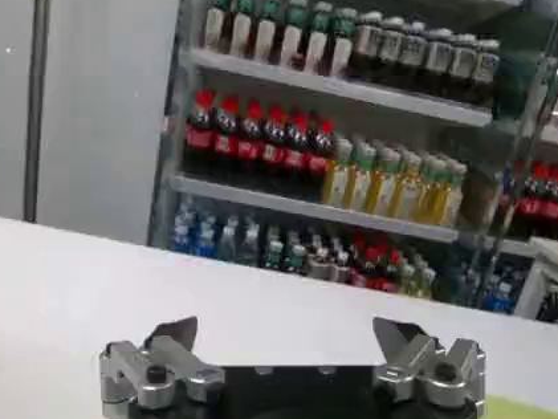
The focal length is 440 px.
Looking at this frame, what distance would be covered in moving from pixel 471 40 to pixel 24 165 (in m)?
1.711

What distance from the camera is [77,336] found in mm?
378

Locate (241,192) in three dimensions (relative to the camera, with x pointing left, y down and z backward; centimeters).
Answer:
(10.9, -4.7, -126.1)

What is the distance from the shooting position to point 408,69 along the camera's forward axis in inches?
50.64

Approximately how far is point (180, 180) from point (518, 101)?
0.955 metres

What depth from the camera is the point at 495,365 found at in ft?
1.616

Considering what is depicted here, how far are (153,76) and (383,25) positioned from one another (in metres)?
0.909

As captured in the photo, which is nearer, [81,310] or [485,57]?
[81,310]

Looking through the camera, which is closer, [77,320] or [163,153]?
[77,320]

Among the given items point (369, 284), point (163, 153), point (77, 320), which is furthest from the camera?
point (369, 284)

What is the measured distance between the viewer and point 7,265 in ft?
1.521

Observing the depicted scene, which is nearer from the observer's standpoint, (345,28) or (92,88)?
(345,28)

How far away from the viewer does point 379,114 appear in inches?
62.42

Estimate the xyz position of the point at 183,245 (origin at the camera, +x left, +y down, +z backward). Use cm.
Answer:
(28.8, 11.0, -130.0)

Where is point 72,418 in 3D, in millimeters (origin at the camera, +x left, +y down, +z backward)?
(143, 144, -291)

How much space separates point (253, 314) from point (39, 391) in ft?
0.753

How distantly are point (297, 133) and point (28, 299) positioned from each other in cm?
96.5

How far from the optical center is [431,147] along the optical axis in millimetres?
1621

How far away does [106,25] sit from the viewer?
166.4cm

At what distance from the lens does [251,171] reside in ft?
4.257

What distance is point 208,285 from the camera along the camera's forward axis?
1.720 ft

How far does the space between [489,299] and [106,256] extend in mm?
1274

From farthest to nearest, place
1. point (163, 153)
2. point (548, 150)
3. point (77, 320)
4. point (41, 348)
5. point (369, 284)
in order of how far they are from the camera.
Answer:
point (548, 150), point (369, 284), point (163, 153), point (77, 320), point (41, 348)
